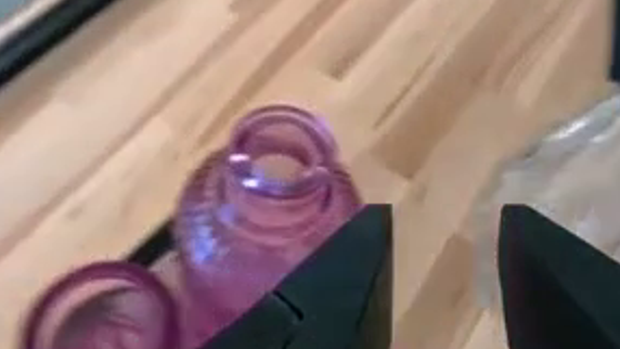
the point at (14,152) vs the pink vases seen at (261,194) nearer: the pink vases seen at (261,194)
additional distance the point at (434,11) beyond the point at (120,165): 10.8 centimetres
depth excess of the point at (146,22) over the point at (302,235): 35.7 centimetres
